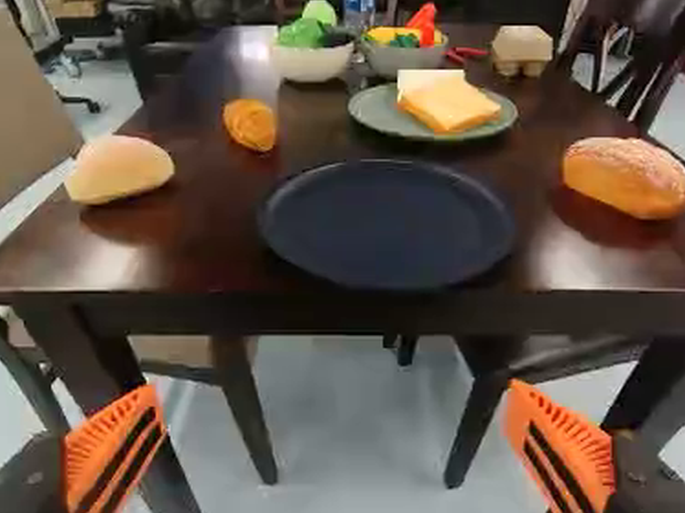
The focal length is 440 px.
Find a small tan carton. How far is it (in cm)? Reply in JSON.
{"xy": [522, 48], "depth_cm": 82.4}
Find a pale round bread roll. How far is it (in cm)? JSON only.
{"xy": [119, 169], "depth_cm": 46.5}
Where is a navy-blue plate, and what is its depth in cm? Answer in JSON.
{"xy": [387, 228], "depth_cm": 43.9}
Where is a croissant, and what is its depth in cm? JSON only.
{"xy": [251, 125], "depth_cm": 58.5}
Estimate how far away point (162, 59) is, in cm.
242.9
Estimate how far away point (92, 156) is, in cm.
45.8
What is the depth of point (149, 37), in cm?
245.8
